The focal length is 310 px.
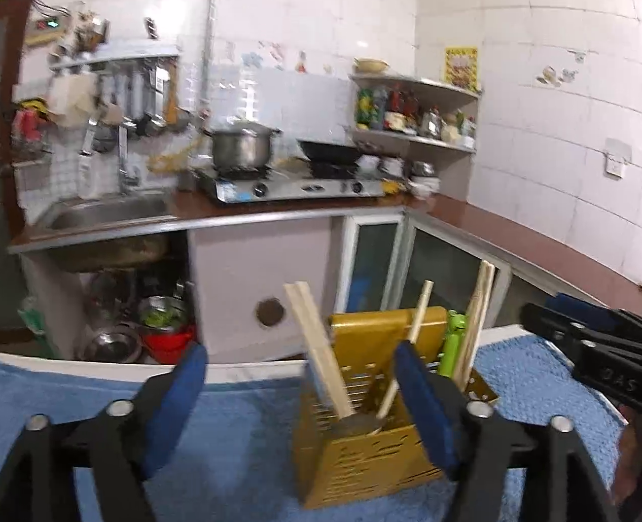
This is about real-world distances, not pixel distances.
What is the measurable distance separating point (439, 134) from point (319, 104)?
676 mm

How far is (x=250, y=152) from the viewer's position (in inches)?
42.83

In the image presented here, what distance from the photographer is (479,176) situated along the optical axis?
1572mm

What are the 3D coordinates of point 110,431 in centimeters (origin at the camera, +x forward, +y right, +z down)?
(6.0, -5.5, 4.5)

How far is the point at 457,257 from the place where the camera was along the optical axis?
1.166 m

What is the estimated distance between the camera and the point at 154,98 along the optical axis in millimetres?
1065

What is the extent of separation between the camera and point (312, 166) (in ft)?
4.368

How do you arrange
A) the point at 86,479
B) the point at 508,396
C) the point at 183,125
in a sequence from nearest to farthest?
1. the point at 86,479
2. the point at 508,396
3. the point at 183,125

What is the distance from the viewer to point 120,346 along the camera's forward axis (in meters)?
1.043

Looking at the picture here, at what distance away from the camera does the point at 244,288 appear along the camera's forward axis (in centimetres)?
116.4

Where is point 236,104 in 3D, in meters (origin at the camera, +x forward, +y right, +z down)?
(1.337, -0.394, -0.756)

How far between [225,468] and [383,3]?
7.448ft

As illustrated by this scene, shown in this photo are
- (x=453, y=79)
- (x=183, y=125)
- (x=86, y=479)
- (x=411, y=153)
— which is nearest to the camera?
(x=86, y=479)

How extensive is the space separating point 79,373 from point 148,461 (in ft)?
1.253

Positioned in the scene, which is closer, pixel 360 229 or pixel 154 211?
pixel 154 211

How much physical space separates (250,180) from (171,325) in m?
0.631

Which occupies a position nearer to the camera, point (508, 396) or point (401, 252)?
point (508, 396)

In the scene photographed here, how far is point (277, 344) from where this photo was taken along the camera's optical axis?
1.378 m

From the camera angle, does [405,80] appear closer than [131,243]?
No

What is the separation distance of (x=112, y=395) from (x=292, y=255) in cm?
95.7

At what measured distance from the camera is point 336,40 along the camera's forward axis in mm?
1448

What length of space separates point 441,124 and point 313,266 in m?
1.048

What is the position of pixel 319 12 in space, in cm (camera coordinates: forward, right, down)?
(132.5, 2.3, -136.3)
